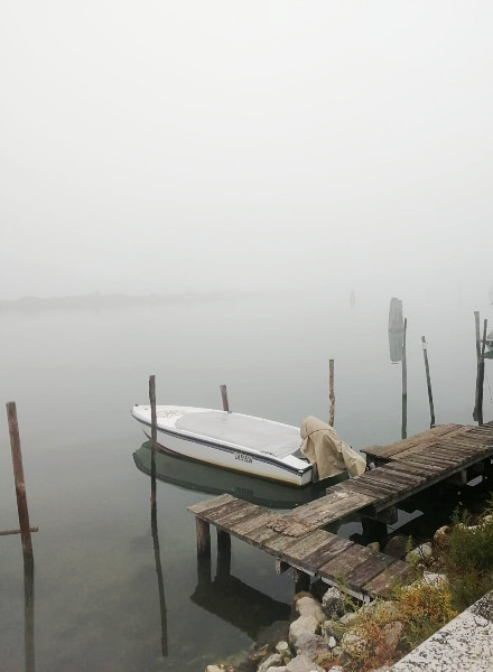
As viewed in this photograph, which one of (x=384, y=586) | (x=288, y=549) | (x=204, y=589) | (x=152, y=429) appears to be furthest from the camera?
(x=152, y=429)

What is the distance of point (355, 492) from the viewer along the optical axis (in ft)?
34.7

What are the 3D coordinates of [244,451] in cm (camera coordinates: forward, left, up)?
(1481, 5, -369)

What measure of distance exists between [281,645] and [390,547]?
3907 mm

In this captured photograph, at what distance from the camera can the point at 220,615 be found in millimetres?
8984

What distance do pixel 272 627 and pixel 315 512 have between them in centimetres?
222

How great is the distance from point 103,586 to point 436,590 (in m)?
7.44

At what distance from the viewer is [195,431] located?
54.8ft

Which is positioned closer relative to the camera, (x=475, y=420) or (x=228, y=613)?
(x=228, y=613)

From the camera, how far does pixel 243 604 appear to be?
9281mm

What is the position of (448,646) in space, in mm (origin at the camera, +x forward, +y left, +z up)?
(3924, -1706, -2623)

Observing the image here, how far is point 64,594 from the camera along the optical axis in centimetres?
994

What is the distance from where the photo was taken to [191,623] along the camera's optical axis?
8.86m

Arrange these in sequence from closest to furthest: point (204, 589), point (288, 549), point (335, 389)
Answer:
1. point (288, 549)
2. point (204, 589)
3. point (335, 389)

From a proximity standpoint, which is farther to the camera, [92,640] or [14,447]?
[14,447]

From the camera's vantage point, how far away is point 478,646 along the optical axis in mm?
3893

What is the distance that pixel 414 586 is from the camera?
6.08 m

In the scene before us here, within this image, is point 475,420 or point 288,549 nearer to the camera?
point 288,549

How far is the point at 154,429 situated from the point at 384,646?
9459 millimetres

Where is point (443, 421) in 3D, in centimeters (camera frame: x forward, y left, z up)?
(2375, -1004, -438)

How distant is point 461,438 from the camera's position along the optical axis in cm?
1453

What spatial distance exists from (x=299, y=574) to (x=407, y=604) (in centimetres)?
301

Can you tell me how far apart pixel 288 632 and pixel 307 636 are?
42.6 inches
